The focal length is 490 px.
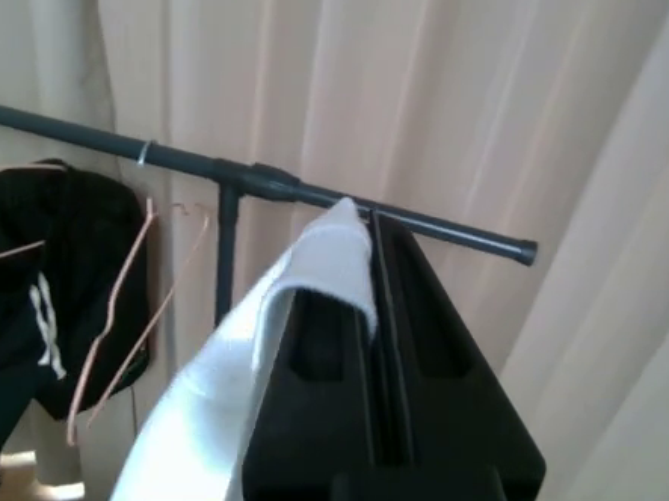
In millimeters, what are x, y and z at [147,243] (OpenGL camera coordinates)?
(-329, 12, -863)

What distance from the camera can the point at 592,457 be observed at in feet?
2.800

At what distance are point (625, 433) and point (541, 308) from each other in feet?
0.949

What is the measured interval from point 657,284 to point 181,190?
27.94 inches

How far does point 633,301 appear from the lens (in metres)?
0.696

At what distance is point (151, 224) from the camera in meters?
0.834

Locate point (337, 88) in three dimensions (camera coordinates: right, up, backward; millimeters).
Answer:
(5, 220, -664)

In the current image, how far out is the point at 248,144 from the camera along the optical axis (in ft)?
2.632

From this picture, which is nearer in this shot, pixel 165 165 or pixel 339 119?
pixel 165 165

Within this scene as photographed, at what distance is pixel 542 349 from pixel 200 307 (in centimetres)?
59.4

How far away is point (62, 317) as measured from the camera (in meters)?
0.750

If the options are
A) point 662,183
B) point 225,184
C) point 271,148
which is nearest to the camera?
point 225,184

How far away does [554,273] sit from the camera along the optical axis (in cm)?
69.9

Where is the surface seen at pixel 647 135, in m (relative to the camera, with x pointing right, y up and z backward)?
(0.367, 0.136, -0.577)

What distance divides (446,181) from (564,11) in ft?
0.795

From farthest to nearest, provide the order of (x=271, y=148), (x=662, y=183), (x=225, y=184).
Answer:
(x=271, y=148) → (x=662, y=183) → (x=225, y=184)

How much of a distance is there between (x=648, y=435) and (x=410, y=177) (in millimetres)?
577

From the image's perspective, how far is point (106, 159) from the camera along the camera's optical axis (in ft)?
2.513

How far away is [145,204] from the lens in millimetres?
817

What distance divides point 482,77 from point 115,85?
57.4cm

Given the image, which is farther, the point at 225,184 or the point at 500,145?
the point at 500,145

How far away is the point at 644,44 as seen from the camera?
53.7cm

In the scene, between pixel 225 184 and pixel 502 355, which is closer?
pixel 225 184
